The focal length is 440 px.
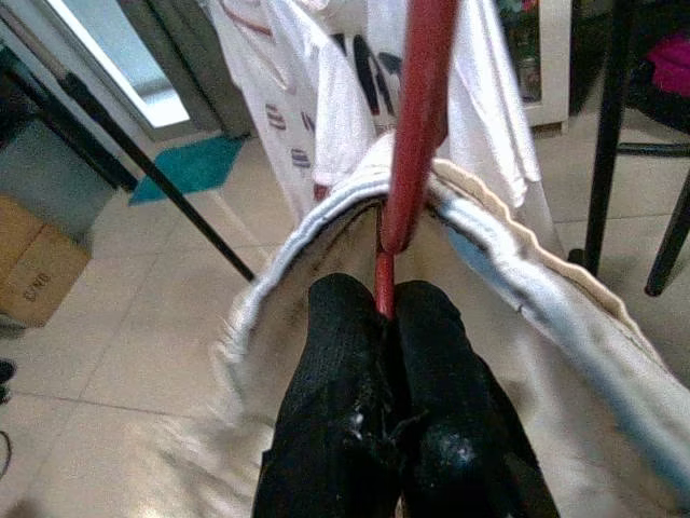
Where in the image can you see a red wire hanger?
(422, 97)

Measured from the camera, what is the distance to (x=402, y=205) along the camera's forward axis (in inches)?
3.34

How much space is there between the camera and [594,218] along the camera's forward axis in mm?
780

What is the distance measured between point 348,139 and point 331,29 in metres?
0.11

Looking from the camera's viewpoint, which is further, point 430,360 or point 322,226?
point 322,226

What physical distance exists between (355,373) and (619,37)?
62.2 cm

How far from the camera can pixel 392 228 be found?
0.291 feet

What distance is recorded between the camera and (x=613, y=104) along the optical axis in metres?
0.59

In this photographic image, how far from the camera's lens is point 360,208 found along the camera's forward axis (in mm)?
105

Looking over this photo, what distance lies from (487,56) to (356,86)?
13.0 centimetres

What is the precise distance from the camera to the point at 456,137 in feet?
1.33

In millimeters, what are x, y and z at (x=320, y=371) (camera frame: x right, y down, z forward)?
(-4, 18, 65)

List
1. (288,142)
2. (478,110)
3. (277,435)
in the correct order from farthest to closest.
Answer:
(288,142) > (478,110) > (277,435)

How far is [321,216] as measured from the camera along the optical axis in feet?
0.34

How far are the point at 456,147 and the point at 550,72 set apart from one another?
862mm

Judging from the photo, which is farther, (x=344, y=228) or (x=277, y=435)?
(x=344, y=228)

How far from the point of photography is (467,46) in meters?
0.36

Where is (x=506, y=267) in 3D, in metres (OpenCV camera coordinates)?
(0.034, 0.003, 0.091)
